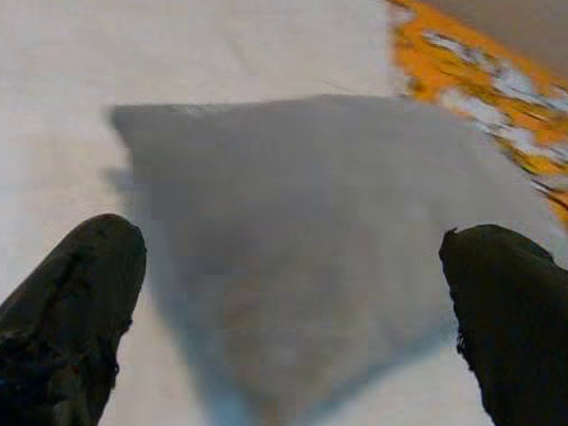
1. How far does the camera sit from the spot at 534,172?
~26.5 inches.
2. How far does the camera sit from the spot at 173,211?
~11.7 inches.
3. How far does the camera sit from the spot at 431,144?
~14.7 inches.
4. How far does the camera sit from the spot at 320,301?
~10.3 inches.
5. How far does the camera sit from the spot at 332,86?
~27.4 inches.
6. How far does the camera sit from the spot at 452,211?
~13.3 inches.
